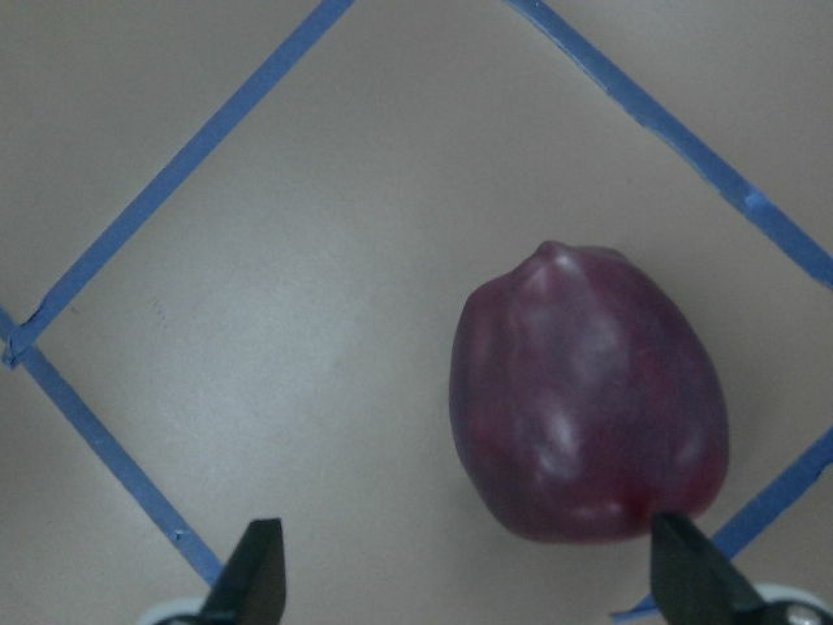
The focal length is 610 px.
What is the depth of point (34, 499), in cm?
24.6
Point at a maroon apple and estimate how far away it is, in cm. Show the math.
Position in the image: (587, 410)
Edges: (530, 257), (632, 537)
Apparent size = √((632 − 530)² + (537 − 257)²) = 298 px
Real size ≈ 8.8 cm
Distance from the camera = focal length × real size / apparent size = 610 × 8.8 / 298 = 18.0 cm
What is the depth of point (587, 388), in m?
0.172
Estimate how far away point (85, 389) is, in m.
0.246
